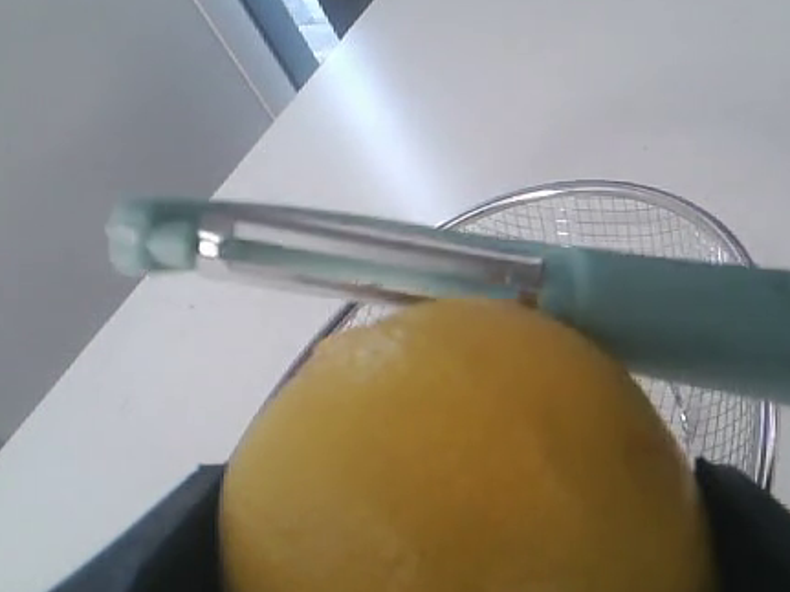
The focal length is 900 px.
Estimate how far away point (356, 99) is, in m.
0.739
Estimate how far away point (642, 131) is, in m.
0.540
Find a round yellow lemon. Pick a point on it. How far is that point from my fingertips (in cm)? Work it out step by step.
Where the fingertips would meet: pixel (467, 527), depth: about 12.0 cm
Round yellow lemon: pixel (464, 525), depth: about 8.8 cm
Forward = object depth - fingertip depth = 8.8 - 12.0 = -3.2 cm
Right of the fingertips: about -0.1 cm
Down from the fingertips: about -0.9 cm
Straight-line distance = sqrt(forward^2 + right^2 + down^2) = sqrt((-3.2)^2 + (-0.1)^2 + (-0.9)^2) = 3.3 cm
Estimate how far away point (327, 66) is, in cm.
80.8
